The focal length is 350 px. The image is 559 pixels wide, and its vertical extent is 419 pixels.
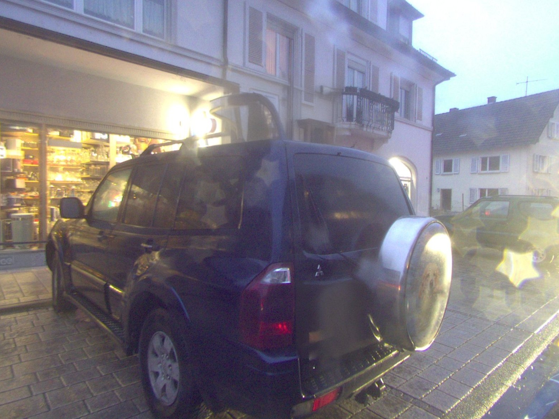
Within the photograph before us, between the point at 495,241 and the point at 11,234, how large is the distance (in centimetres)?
1096

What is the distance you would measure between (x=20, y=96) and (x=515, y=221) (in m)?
11.1

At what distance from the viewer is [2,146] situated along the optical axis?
617 centimetres

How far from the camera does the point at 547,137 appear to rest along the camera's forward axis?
88.5ft

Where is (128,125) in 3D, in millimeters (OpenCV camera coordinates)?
(-3126, -1678, 7262)

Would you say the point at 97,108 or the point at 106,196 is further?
the point at 97,108

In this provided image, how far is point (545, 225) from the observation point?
861cm

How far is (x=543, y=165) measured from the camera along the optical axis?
27176 mm

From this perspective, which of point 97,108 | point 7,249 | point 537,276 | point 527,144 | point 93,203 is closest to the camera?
point 93,203

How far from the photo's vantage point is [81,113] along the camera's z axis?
21.9ft

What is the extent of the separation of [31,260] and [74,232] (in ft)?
10.5

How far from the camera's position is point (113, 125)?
707 centimetres

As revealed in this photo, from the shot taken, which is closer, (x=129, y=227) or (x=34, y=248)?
(x=129, y=227)

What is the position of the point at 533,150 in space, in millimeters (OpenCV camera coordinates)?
(18463, -4146, 25858)

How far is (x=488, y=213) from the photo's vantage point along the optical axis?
32.9 ft

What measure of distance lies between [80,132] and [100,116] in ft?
1.56

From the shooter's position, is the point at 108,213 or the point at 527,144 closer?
the point at 108,213

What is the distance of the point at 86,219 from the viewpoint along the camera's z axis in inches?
144

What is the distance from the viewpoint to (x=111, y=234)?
366 cm

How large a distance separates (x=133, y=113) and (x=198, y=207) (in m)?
6.03

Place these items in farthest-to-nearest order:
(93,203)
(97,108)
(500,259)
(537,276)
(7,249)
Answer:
(500,259)
(537,276)
(97,108)
(7,249)
(93,203)

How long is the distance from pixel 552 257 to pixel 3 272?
11.3 meters

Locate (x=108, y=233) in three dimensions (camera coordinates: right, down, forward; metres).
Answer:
(-1.78, 0.23, 3.66)
